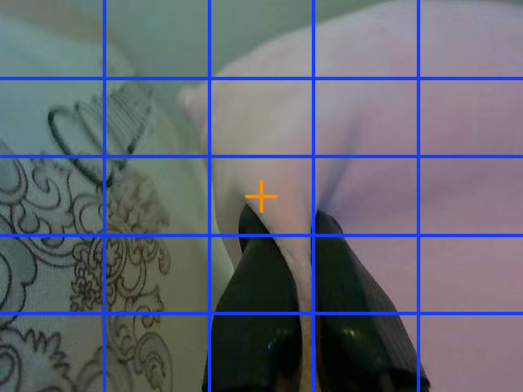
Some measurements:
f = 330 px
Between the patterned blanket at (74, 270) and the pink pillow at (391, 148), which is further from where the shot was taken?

The patterned blanket

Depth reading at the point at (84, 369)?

16.6 cm

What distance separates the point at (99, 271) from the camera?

19.9 cm

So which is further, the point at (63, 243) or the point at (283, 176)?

The point at (63, 243)

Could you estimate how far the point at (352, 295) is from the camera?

6.1 cm

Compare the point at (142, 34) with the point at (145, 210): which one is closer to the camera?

The point at (145, 210)

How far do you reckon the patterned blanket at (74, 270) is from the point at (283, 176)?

15.7 cm

